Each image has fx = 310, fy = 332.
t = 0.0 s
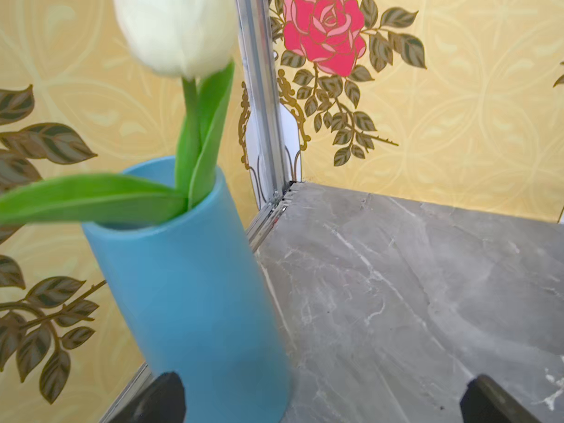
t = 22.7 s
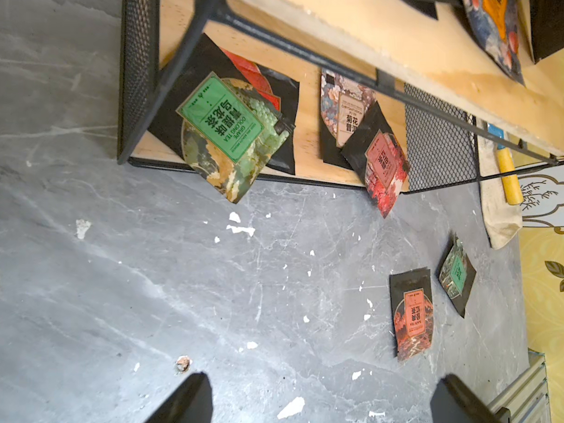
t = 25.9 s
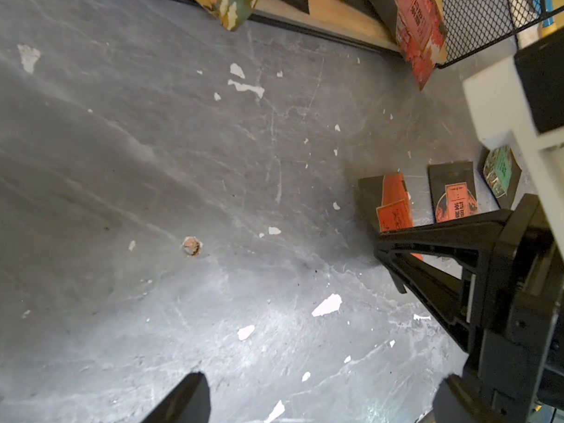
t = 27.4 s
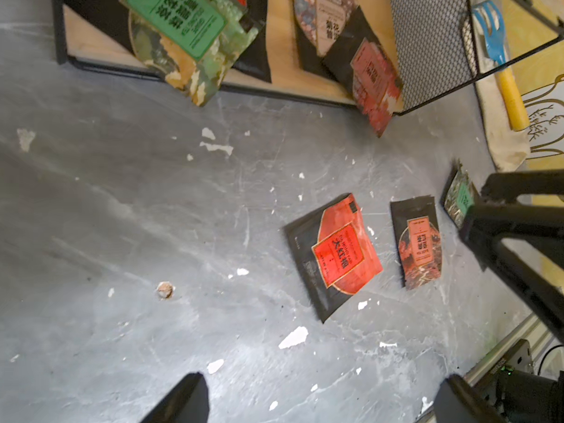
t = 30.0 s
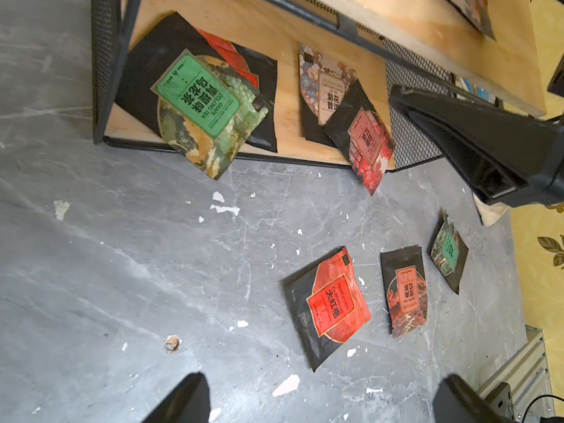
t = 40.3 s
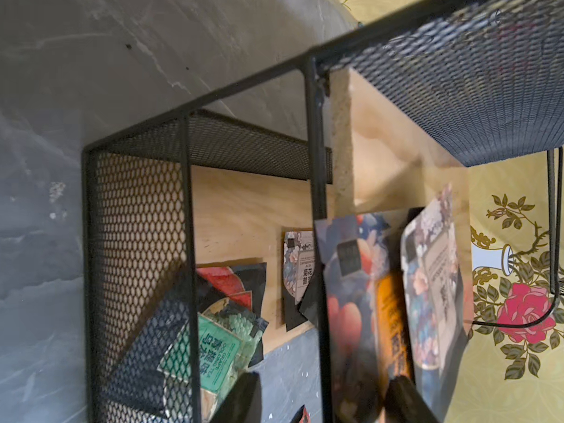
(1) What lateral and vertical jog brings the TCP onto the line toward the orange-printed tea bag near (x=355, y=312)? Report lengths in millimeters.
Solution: Right 11 mm; up 25 mm.
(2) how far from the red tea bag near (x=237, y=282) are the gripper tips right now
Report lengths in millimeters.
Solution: 161 mm.
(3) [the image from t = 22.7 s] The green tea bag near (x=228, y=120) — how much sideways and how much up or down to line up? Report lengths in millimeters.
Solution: Left 62 mm; up 46 mm.
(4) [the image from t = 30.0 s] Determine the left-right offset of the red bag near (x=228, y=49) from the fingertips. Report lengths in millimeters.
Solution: Left 69 mm.
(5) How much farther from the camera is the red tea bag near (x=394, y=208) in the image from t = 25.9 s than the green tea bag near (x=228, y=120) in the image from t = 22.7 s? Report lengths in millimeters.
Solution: 36 mm.
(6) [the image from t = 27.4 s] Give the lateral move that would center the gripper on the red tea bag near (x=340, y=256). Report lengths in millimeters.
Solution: Right 21 mm.
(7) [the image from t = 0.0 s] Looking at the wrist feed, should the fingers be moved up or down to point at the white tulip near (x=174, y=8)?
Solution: Up.
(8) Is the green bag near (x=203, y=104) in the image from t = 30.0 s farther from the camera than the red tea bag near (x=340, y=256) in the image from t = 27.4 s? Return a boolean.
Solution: False
